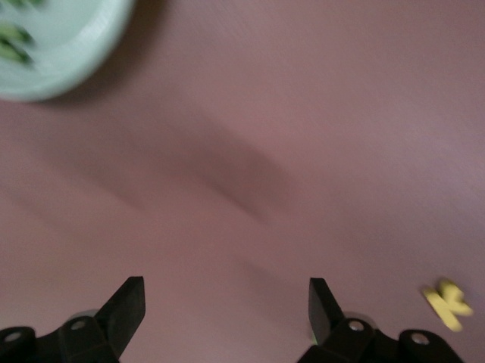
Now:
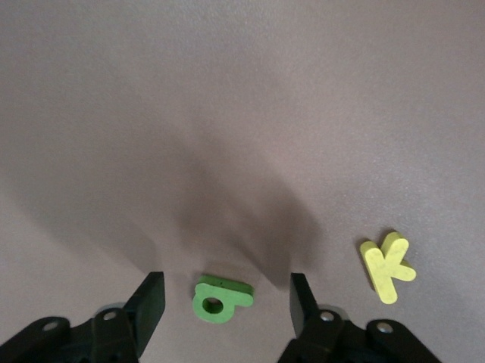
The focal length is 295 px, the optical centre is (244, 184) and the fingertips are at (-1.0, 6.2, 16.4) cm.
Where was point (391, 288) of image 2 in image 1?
[455, 321]
